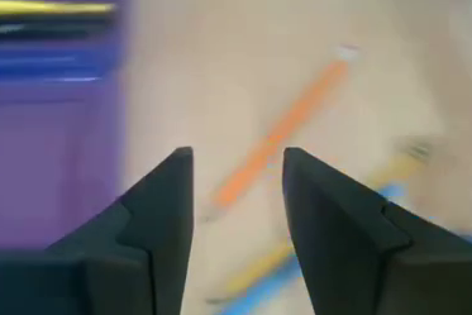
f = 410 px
From the fingertips, the distance to the orange pencil comes to 7.9 inches.
